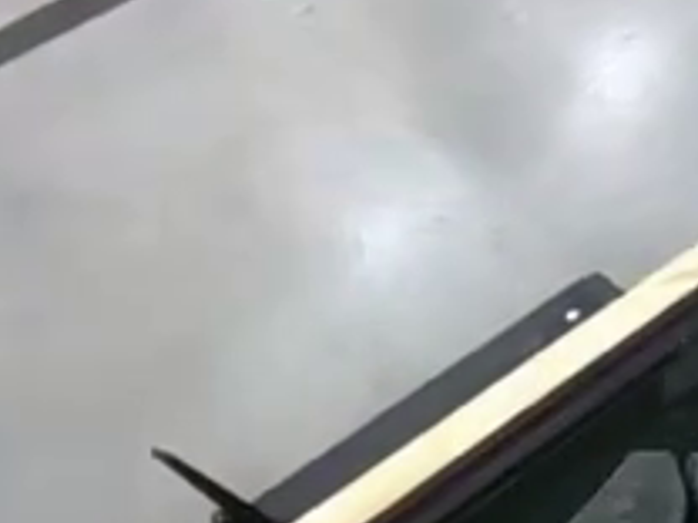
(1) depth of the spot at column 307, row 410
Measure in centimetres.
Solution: 147.6 cm.
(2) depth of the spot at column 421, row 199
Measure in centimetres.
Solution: 161.9 cm.
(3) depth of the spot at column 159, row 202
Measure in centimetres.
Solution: 169.5 cm.
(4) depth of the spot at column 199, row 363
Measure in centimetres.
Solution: 154.2 cm.
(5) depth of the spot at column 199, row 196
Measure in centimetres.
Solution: 168.7 cm.
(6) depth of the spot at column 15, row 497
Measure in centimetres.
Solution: 148.8 cm.
